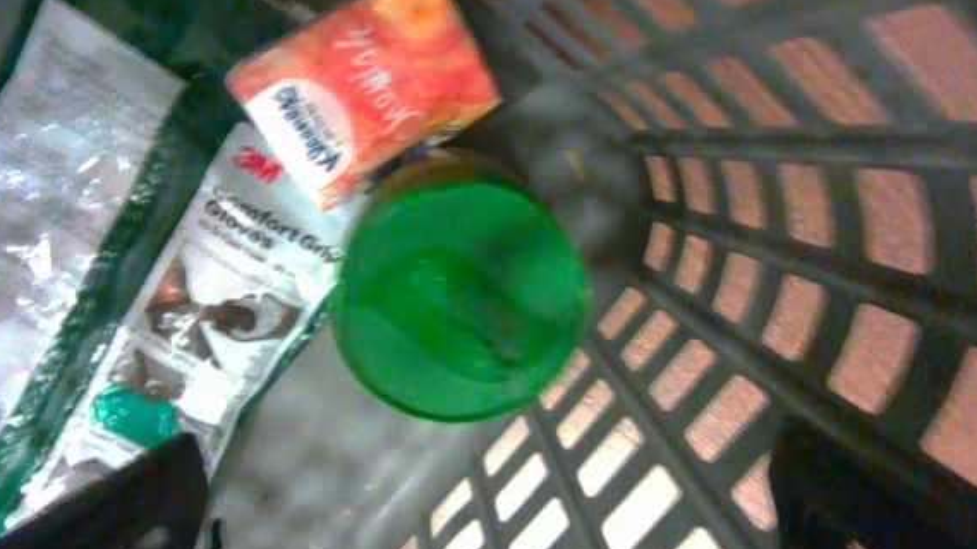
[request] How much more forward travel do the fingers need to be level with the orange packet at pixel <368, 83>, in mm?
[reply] 97 millimeters
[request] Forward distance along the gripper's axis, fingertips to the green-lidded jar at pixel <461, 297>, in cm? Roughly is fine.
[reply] 6 centimeters
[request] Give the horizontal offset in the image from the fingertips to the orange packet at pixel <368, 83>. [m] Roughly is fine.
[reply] left: 0.03 meters
